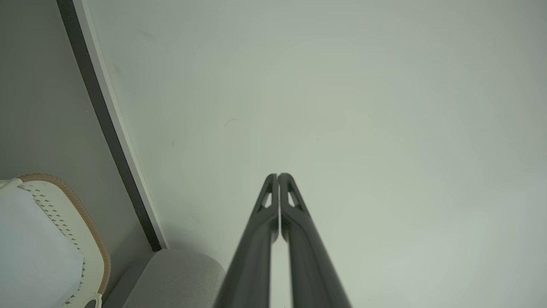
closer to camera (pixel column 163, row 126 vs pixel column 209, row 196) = pixel column 163, row 126
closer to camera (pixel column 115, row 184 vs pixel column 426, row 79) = pixel column 426, row 79
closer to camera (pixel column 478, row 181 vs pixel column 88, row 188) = pixel column 88, row 188
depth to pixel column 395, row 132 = 56.9 centimetres
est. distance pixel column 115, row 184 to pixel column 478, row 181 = 113.9 centimetres
